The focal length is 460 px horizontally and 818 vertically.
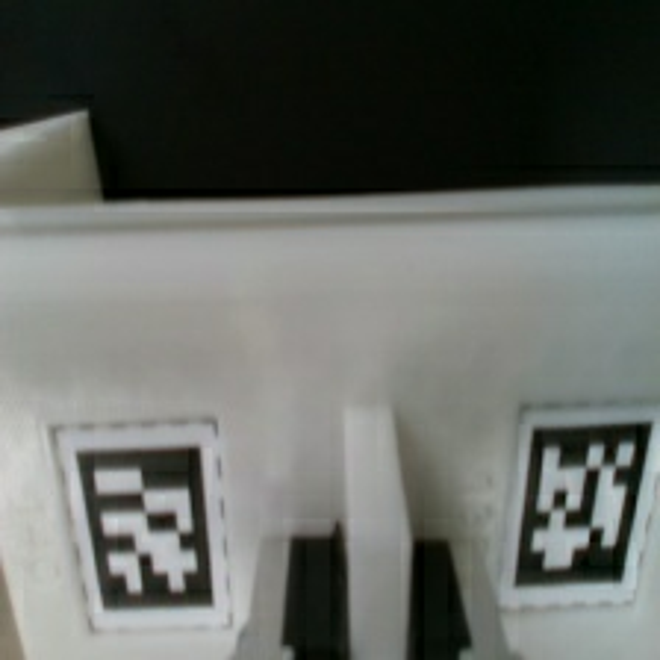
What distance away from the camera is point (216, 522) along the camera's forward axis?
77 millimetres

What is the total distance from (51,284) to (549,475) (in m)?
0.077

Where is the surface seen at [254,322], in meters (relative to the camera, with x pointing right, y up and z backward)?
(-0.012, 0.000, -0.068)

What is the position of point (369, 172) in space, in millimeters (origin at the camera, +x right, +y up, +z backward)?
(9, 23, -122)

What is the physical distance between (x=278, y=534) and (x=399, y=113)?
0.070 metres

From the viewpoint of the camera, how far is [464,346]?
7.0 centimetres

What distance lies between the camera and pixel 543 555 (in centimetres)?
7.9

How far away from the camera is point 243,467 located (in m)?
0.074

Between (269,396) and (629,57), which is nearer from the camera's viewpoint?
(269,396)

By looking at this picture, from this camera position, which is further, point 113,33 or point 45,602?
point 113,33

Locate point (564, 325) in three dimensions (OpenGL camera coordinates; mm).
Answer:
(34, 0, -69)

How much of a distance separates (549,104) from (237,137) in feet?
0.262

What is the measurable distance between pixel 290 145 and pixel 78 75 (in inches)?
2.13

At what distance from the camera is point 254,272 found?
2.62 inches

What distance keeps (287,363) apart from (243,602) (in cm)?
2.8

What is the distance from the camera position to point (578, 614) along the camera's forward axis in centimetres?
8.2

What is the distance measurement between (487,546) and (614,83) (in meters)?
0.080

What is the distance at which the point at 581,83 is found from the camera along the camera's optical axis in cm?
11.7

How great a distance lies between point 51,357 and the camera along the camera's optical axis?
0.069 metres

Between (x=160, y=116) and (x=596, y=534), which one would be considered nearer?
(x=596, y=534)

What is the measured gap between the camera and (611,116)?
0.118m
